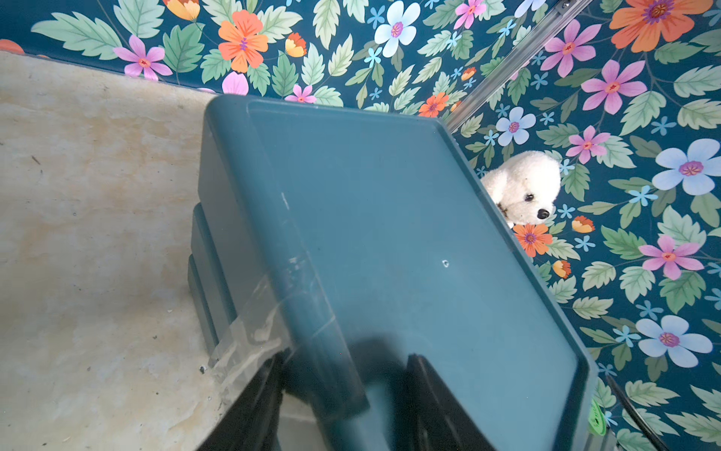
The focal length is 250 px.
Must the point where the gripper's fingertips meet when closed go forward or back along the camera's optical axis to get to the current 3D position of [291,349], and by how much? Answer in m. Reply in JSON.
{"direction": "back", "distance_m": 0.018}

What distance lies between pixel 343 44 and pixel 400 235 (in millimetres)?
443

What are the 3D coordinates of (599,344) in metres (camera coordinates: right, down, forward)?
(0.564, 0.245, 0.562)

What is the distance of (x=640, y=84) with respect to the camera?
0.474 m

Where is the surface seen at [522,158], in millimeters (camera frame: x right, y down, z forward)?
(316, -118, 456)

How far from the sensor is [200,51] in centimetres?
36.3

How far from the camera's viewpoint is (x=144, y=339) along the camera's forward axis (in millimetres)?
216

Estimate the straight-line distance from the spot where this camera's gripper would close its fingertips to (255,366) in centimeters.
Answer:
4.3

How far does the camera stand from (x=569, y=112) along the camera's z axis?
0.557 m

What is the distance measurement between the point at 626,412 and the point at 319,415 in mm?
822

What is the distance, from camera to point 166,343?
222mm

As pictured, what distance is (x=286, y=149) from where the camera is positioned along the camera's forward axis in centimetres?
11.4

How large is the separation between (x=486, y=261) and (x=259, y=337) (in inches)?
5.47

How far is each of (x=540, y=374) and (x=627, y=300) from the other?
24.03 inches

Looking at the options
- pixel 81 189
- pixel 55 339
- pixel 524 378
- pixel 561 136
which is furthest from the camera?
pixel 561 136

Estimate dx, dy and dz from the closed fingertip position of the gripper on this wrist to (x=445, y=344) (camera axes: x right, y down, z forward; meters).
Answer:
(0.043, -0.002, 0.016)

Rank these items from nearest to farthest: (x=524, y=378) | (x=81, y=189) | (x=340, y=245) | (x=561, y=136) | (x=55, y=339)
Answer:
(x=340, y=245) < (x=524, y=378) < (x=55, y=339) < (x=81, y=189) < (x=561, y=136)

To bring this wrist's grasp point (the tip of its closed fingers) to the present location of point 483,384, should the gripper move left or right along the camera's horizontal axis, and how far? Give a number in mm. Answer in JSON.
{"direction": "right", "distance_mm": 61}

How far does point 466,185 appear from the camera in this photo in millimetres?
190

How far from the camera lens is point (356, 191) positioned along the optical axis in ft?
0.414

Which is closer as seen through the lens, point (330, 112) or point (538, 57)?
point (330, 112)

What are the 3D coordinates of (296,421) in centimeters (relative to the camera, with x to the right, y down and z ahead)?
(-1.7, 5.8, 8.0)

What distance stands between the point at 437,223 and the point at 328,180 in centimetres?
7.2

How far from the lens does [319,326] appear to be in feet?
0.257

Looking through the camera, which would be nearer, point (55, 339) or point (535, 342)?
point (535, 342)

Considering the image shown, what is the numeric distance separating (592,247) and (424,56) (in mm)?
537
